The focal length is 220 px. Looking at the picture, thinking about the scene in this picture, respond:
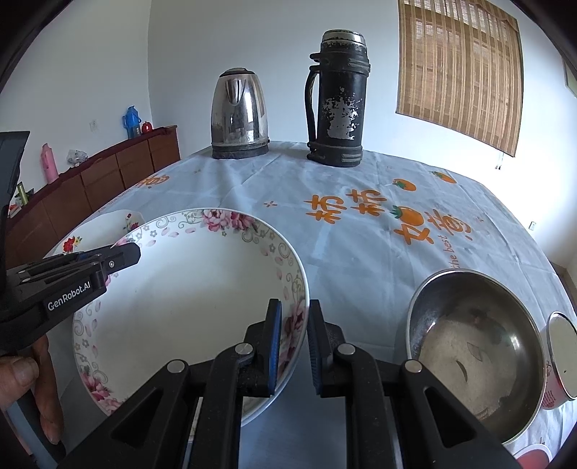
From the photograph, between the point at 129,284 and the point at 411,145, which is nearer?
the point at 129,284

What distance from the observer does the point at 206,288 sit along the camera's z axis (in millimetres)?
158

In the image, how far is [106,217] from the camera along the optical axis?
9.67 inches

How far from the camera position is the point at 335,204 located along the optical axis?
32.0 cm

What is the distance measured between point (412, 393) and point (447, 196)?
0.481m

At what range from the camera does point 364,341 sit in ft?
0.497

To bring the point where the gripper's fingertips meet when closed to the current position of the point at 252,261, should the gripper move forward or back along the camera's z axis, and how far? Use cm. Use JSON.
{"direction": "forward", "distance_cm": 3.6}

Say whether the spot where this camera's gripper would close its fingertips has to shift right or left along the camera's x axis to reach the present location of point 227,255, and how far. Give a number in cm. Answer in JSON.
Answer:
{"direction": "left", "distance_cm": 5.2}

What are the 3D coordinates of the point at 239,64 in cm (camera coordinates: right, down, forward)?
(-43.8, -158.1, 137.0)

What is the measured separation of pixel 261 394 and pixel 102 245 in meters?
0.316

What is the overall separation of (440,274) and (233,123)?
21.45 inches

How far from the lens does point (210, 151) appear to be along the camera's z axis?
0.591 m

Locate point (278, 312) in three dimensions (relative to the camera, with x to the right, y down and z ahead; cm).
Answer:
(-0.6, 3.0, 10.1)

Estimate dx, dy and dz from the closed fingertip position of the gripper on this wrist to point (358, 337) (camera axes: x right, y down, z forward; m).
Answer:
(0.051, 0.032, 0.026)

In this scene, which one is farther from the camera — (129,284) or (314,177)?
(314,177)

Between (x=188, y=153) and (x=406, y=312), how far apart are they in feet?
8.445

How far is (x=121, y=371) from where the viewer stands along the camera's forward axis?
96 millimetres

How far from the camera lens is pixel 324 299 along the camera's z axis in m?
0.185

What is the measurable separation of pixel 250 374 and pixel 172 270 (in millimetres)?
135

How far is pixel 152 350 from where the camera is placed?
0.392 feet

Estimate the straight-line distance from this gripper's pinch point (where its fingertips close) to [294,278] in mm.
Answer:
19

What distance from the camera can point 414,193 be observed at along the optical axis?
1.233ft

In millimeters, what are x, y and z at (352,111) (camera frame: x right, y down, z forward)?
(130, -290, 390)

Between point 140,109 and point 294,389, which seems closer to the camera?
point 294,389

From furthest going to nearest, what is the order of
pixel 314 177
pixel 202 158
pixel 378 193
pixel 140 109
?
pixel 140 109, pixel 202 158, pixel 314 177, pixel 378 193

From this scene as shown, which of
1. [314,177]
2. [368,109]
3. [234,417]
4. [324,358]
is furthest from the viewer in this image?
[368,109]

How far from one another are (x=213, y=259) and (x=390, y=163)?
1.774 feet
